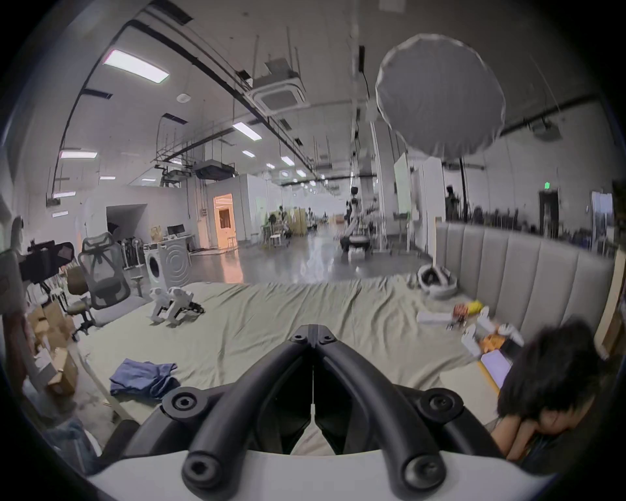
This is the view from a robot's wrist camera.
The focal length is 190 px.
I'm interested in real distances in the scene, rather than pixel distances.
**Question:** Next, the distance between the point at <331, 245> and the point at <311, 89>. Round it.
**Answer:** Approximately 5.2 m.

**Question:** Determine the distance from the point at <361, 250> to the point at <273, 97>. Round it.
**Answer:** Around 3.4 m.

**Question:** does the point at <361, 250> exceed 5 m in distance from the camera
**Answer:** Nope.

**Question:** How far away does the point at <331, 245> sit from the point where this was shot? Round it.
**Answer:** Estimated at 5.5 m.

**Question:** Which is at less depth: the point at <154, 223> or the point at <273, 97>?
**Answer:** Looks like the point at <273, 97>.

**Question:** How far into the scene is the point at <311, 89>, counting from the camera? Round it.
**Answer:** Roughly 4.5 m.

